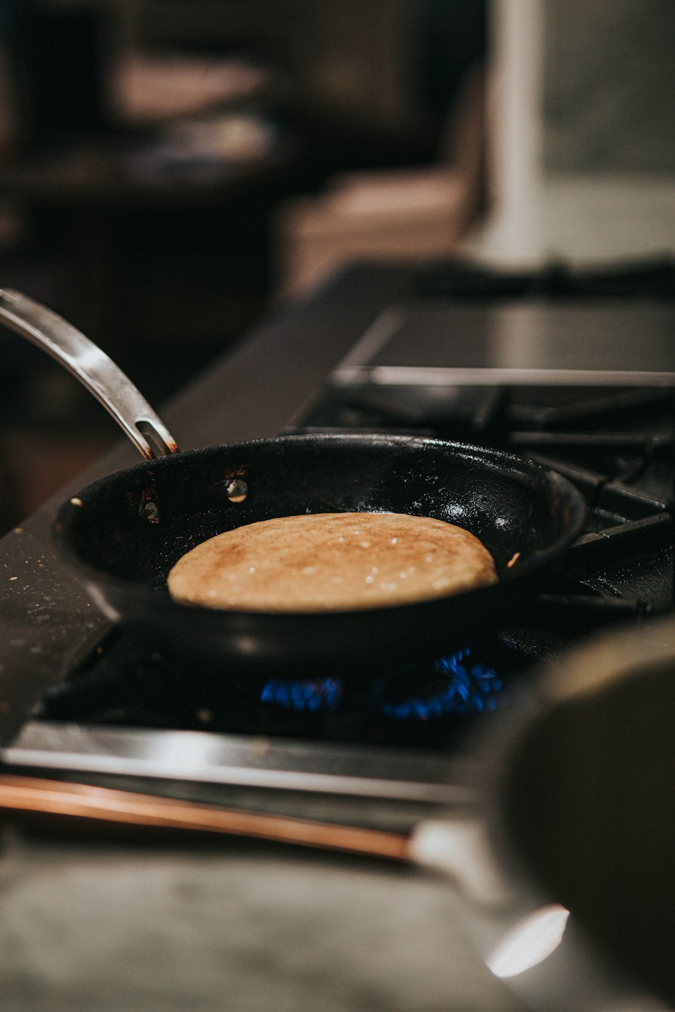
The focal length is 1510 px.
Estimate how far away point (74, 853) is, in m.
0.579
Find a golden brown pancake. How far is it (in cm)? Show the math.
Location: (332, 565)
Edges: (168, 577), (490, 556)
Span in pixels = √((490 − 168)² + (577 − 556)²) = 323 px
True span ≈ 15.2 cm
Distance = focal length × true span ÷ span in pixels = 1510 × 15.2 ÷ 323 = 71.1 cm
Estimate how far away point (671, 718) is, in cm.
53.6
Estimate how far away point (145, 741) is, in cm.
60.3
